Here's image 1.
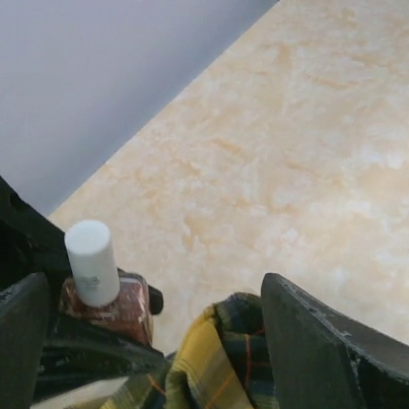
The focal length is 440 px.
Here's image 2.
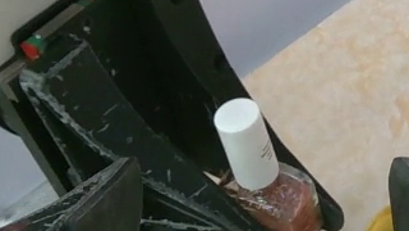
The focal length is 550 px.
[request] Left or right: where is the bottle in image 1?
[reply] Left
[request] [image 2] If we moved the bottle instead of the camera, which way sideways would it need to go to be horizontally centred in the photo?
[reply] Left
